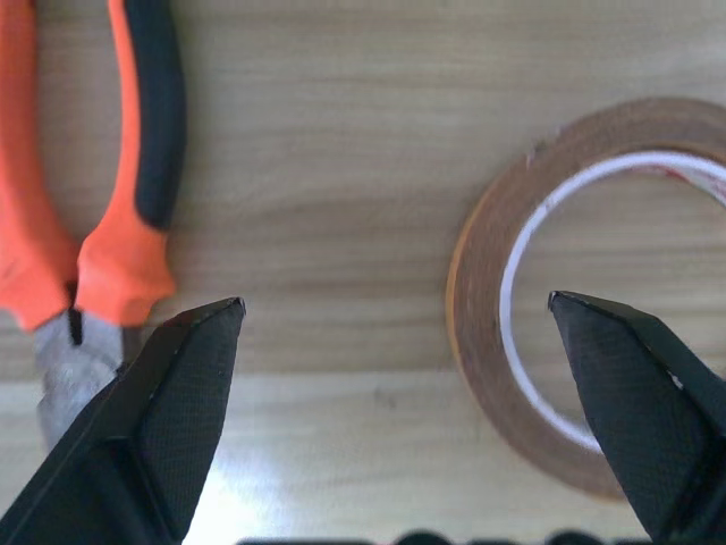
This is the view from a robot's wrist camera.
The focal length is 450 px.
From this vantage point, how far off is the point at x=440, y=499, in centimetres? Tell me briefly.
The camera is separated from the point at x=440, y=499 by 14.3cm.
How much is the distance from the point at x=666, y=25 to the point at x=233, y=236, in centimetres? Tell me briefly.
The estimated distance from the point at x=233, y=236 to the point at x=666, y=25 is 15.0cm.
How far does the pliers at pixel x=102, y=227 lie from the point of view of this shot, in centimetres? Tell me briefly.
The depth of the pliers at pixel x=102, y=227 is 11.4cm.
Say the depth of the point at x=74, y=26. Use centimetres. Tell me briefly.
The distance between the lens and the point at x=74, y=26 is 12.6cm.
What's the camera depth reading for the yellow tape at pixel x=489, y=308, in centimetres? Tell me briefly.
The camera sees the yellow tape at pixel x=489, y=308 at a depth of 13.4cm.
